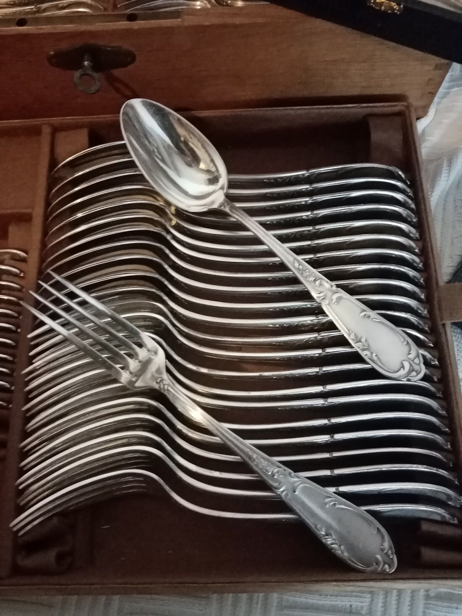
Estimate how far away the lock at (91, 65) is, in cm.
25.1
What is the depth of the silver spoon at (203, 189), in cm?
24.8
